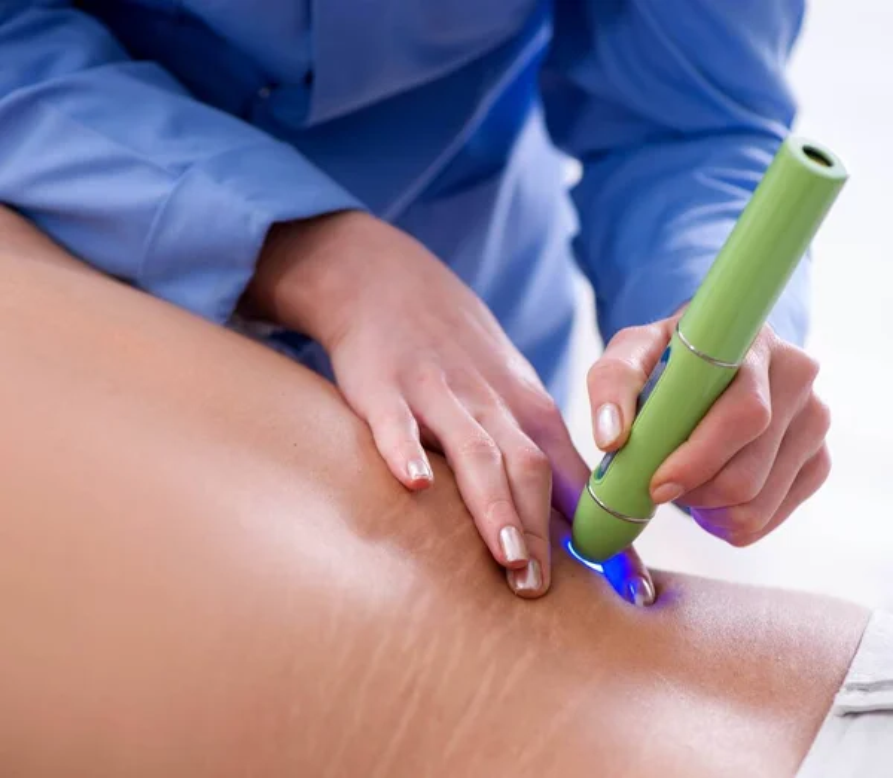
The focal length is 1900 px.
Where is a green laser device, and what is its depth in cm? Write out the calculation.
Location: (710, 339)
Endpoints: (585, 557), (820, 146)
Size in the image = √((820 - 585)² + (557 - 146)²) = 473 px
True size ≈ 18.5 cm
Depth = focal length × true size / size in the image = 1900 × 18.5 / 473 = 74.3 cm
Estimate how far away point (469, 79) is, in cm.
107.8
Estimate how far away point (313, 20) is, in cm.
97.3
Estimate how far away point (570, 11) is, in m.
1.094
